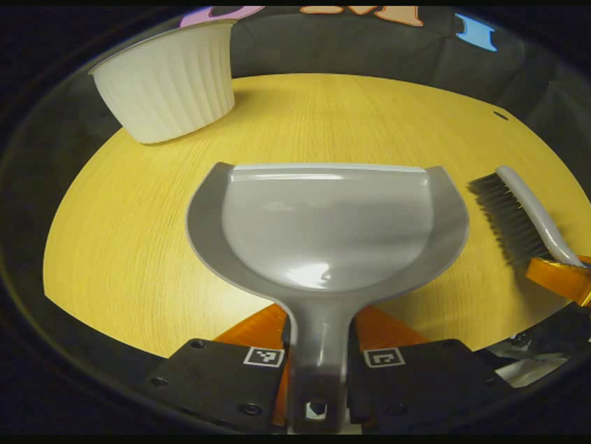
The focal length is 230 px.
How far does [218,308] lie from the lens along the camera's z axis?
135 millimetres

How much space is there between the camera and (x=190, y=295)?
14.1cm

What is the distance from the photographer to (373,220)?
0.522 feet

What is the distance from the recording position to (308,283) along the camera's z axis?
5.55 inches

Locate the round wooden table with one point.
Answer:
(115, 234)

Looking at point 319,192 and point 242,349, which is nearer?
point 242,349

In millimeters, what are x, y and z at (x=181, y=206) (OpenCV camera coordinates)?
(-103, -15, 182)

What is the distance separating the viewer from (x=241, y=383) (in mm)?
54

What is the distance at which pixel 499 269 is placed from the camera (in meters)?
0.122

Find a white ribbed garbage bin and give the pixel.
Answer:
(170, 84)

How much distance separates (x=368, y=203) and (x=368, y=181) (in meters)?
0.023

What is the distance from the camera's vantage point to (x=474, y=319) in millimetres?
108

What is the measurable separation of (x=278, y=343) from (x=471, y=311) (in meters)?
0.137

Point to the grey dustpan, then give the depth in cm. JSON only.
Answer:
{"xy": [331, 227], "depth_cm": 16.0}

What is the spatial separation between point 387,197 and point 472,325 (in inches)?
5.27

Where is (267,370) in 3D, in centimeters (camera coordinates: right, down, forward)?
(-1.2, 5.8, 6.2)

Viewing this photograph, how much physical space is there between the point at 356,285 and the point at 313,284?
28 millimetres

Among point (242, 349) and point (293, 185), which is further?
point (293, 185)

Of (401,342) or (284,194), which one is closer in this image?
(401,342)

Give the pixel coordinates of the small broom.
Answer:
[524,217]

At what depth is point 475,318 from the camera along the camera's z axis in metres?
0.108
